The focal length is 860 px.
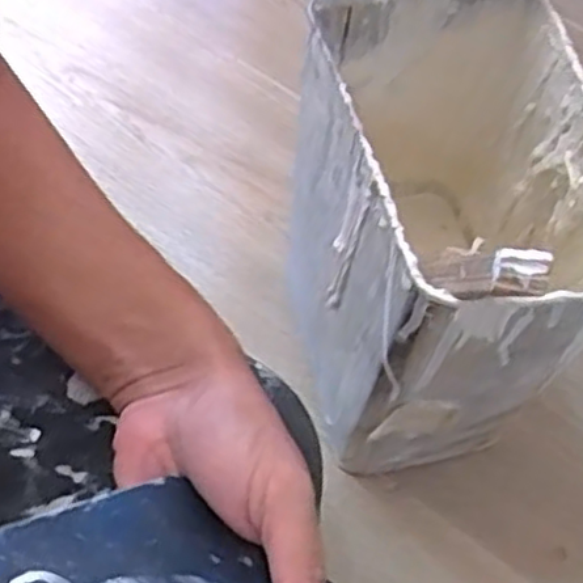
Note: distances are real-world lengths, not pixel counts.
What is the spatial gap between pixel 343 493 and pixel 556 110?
0.259m

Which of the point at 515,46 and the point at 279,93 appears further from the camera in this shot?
the point at 279,93

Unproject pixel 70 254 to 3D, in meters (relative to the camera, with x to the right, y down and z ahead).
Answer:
(-0.092, -0.015, 0.356)

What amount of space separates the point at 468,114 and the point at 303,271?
12.6 centimetres

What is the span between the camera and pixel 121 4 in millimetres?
668

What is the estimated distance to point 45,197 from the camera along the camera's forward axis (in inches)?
13.89

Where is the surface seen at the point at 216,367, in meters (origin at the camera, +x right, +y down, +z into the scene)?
(-0.031, 0.031, 0.353)

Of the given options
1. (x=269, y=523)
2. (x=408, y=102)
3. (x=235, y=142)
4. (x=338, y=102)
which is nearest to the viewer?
(x=269, y=523)

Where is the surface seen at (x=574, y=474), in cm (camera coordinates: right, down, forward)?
(17.3, 11.2, 53.1)

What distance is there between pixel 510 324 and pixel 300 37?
390 mm

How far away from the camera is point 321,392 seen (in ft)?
1.675

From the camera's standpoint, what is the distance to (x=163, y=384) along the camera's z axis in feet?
1.165

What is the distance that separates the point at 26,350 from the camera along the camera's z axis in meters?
0.396

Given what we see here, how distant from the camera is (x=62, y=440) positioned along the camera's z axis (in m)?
0.380

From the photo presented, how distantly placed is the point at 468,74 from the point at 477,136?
4.8 centimetres

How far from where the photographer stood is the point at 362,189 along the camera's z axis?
353 millimetres

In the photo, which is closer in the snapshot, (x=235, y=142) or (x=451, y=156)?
(x=451, y=156)

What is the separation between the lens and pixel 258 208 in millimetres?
597

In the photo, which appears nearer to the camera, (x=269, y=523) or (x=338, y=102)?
(x=269, y=523)

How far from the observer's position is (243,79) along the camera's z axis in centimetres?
64.1

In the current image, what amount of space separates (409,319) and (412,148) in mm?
192

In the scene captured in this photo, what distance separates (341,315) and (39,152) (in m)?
0.169

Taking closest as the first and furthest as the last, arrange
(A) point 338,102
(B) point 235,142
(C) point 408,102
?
(A) point 338,102 → (C) point 408,102 → (B) point 235,142
